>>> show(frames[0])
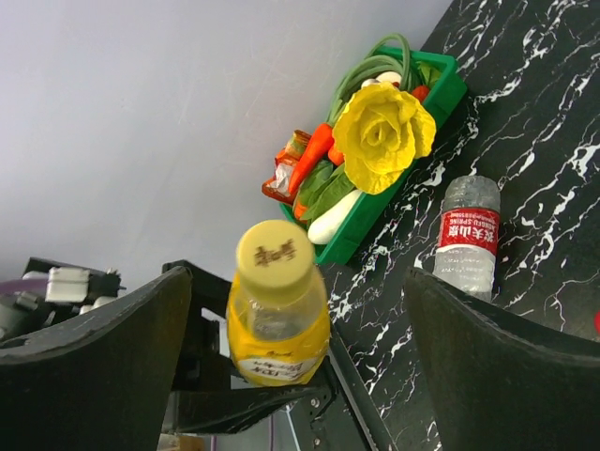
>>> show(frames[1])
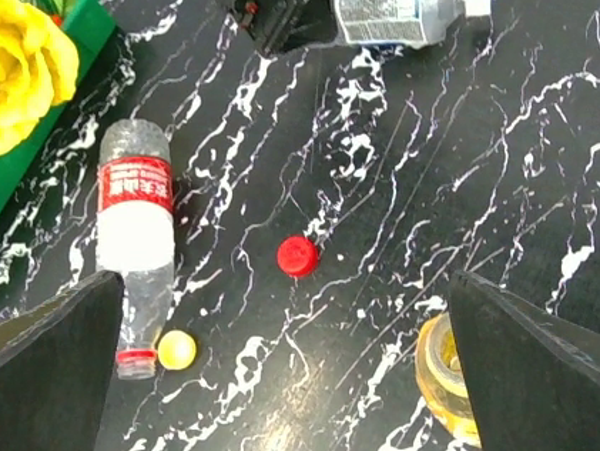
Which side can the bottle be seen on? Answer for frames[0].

right

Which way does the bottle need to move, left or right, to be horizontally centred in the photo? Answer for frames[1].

right

